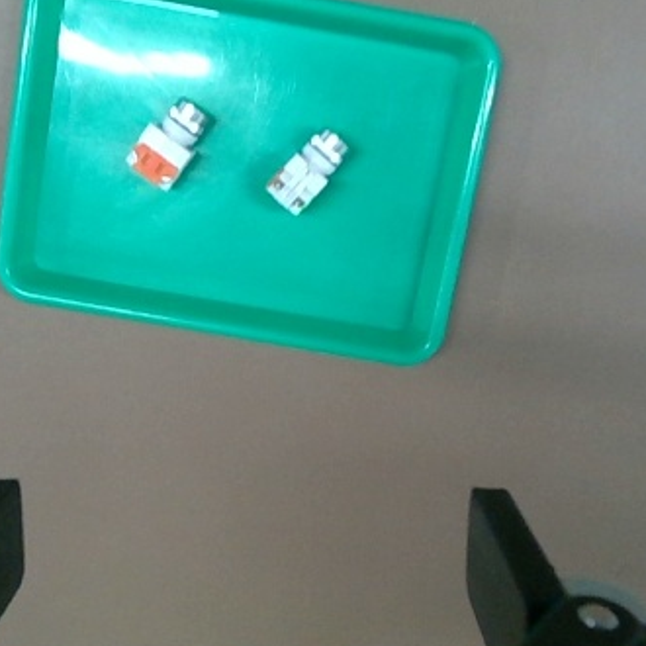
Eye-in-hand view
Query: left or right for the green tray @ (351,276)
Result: Hmm, right.
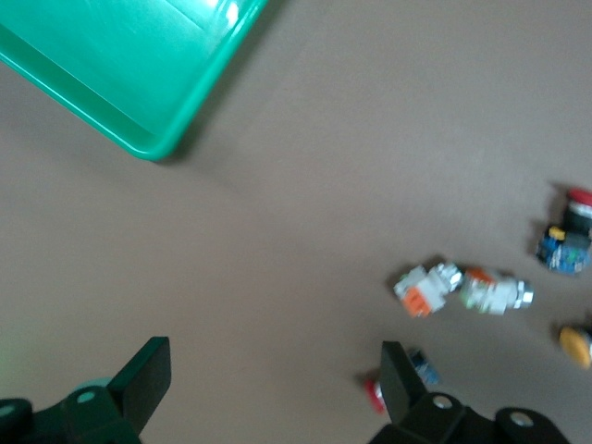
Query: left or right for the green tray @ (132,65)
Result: Hmm, left.
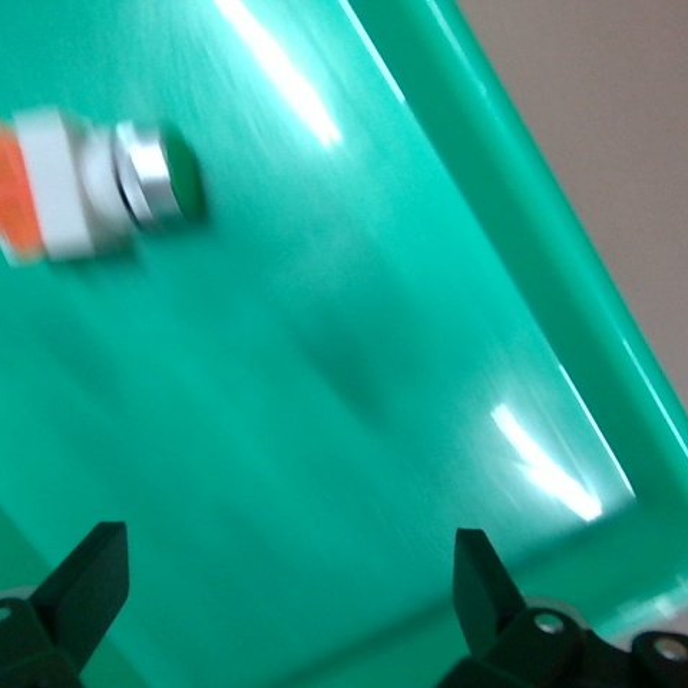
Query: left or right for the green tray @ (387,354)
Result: Hmm, right.
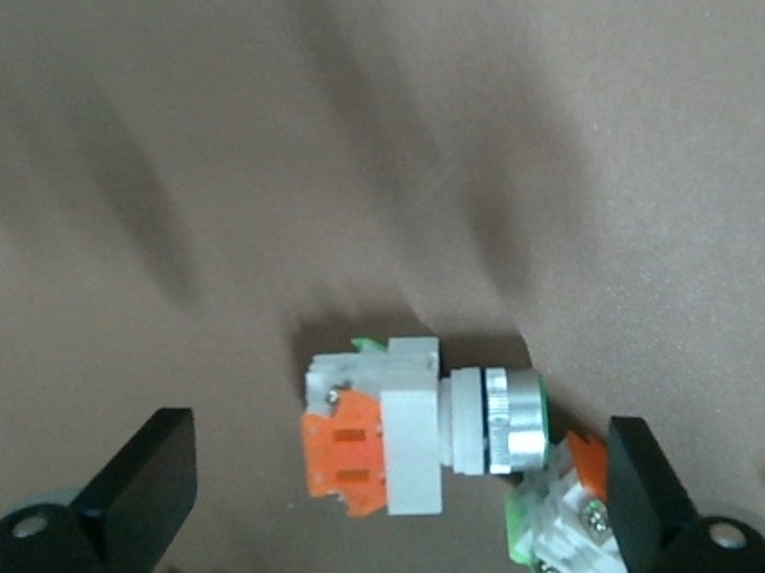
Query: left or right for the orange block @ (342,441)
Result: Hmm, left.
